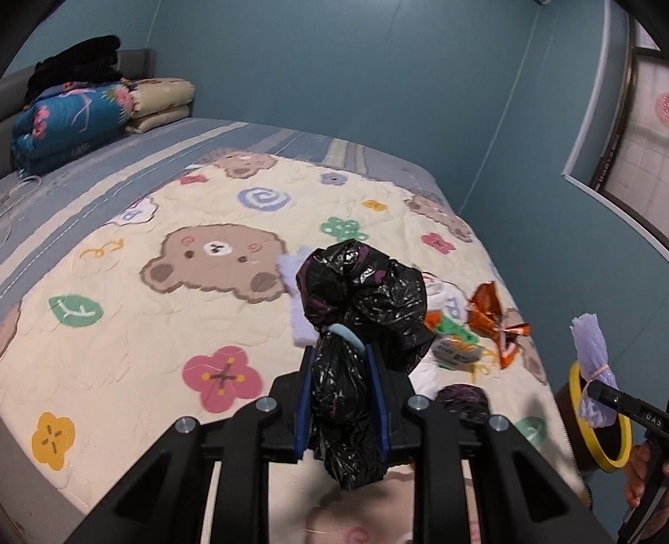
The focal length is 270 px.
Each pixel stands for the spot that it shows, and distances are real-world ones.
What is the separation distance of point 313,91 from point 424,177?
893 mm

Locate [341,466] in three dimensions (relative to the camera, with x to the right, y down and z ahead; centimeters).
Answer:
(0.3, 8.6, 9.6)

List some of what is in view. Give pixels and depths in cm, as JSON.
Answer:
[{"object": "cream quilted bear-print bedcover", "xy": [122, 270], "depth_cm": 29.9}]

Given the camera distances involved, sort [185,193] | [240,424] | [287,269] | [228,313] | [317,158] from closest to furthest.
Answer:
[240,424], [228,313], [287,269], [185,193], [317,158]

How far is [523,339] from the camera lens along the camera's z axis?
393mm

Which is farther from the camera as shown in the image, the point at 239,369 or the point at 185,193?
the point at 185,193

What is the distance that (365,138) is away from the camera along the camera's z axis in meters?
1.563

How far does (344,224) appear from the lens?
0.543m

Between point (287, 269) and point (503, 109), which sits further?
point (503, 109)

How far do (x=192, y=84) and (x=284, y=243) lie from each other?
1893mm

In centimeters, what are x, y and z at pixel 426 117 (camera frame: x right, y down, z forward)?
(56.5, -98.1, 141.0)

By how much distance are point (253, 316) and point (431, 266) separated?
1.150 feet

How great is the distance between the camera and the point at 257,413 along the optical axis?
0.230ft

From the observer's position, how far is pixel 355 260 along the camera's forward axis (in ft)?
0.407

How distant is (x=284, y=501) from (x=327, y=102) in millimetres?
1809

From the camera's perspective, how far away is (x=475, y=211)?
1.516 meters

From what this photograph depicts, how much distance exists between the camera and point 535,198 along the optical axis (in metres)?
0.927

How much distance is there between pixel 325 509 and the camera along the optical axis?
0.507 feet
